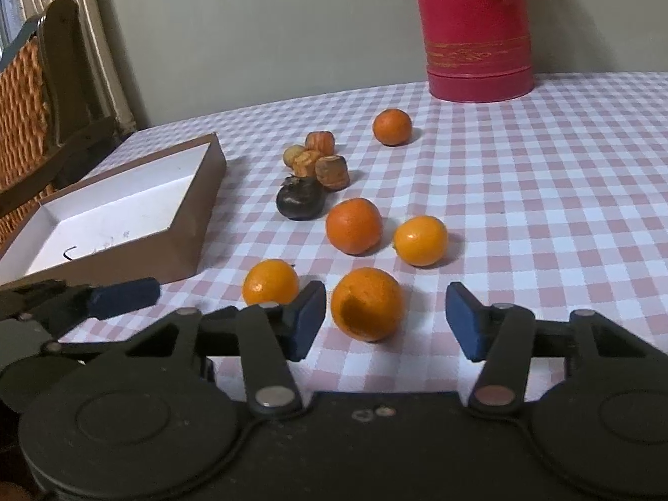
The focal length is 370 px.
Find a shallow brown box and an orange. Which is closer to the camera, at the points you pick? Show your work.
Shallow brown box: pixel (138, 219), depth ≈ 35.6 cm
Orange: pixel (369, 307), depth ≈ 17.6 cm
Depths: 17.6 < 35.6
Closer to the camera: orange
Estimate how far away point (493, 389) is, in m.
0.058
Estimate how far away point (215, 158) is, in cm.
39.1
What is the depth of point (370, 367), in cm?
17.7
